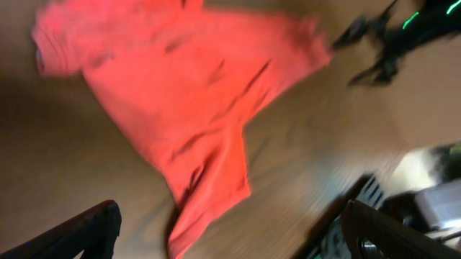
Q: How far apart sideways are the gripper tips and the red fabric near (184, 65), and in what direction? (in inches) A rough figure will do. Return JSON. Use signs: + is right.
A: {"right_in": -3}
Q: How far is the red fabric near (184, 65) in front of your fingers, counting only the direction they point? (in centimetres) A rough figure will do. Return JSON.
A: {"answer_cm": 33}
